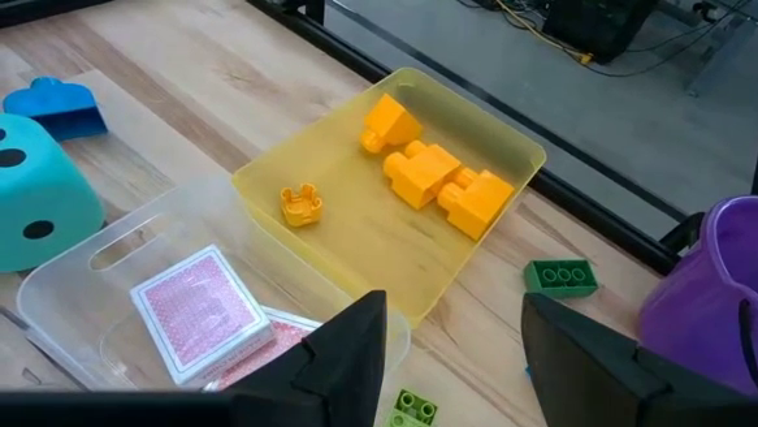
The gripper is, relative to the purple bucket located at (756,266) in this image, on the left.
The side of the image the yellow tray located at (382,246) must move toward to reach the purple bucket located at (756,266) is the right.
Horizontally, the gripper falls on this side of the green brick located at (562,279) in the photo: left
